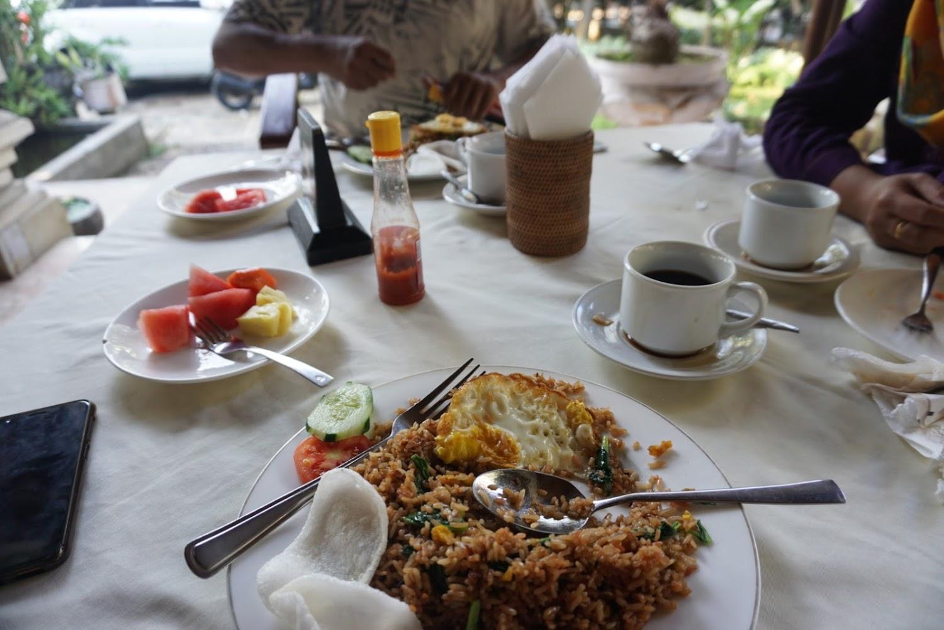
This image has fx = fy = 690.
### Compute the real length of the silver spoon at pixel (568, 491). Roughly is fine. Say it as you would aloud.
one hundred eighty-six millimetres

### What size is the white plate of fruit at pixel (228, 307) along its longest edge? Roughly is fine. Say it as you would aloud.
one hundred sixty-nine millimetres

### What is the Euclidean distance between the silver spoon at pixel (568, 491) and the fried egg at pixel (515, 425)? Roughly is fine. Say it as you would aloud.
fifty-two millimetres

